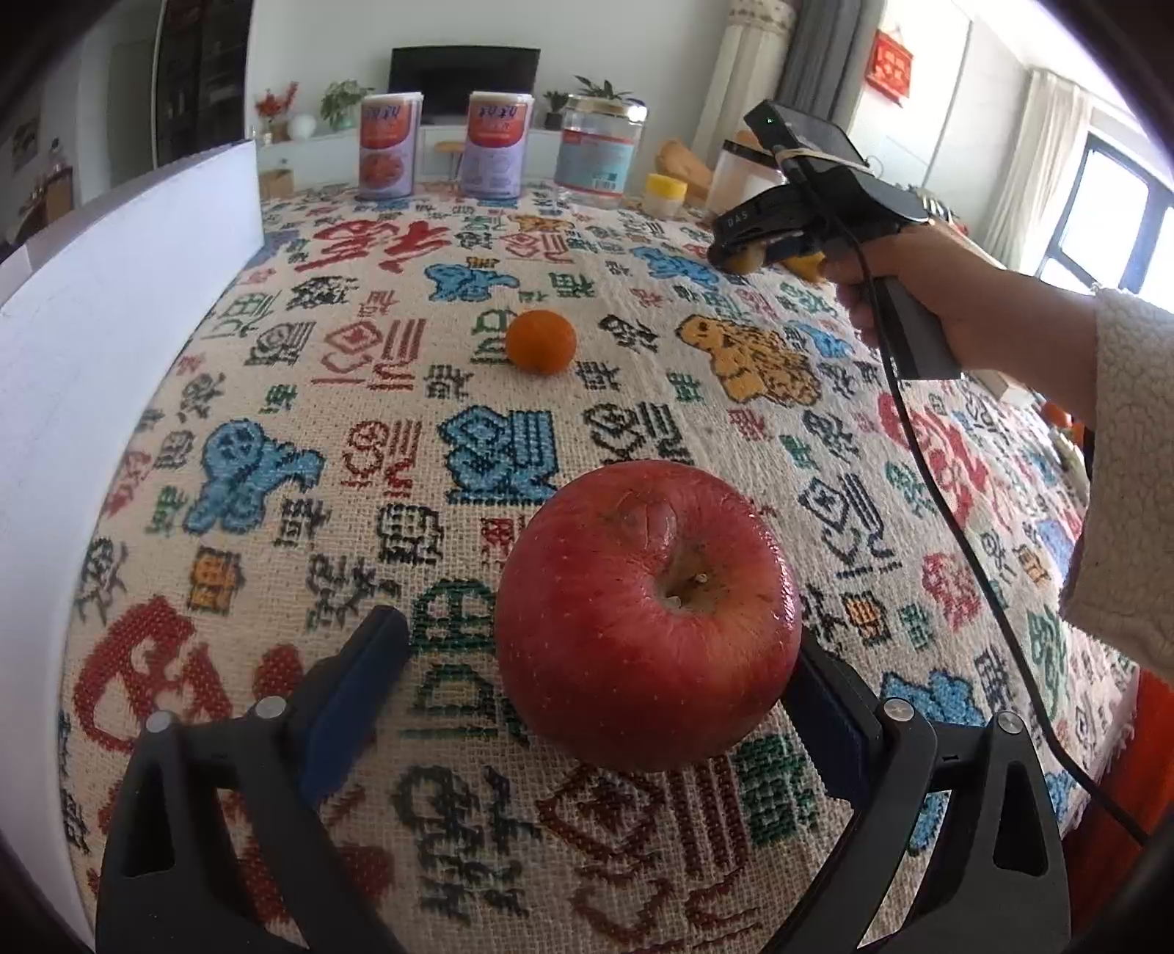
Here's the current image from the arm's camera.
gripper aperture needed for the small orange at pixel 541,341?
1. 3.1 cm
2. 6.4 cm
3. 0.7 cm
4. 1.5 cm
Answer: 1
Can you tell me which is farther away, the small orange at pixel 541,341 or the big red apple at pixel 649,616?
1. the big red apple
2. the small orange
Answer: 2
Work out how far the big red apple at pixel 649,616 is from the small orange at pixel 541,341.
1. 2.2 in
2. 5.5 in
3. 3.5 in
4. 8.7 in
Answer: 2
